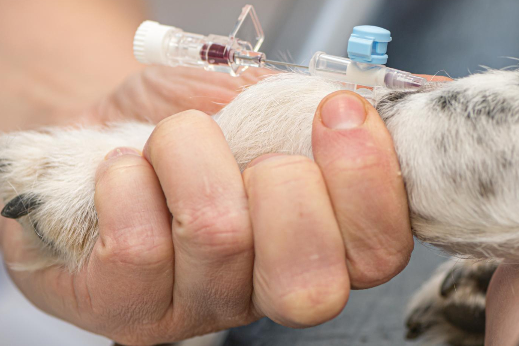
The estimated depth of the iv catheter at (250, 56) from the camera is 19 cm.
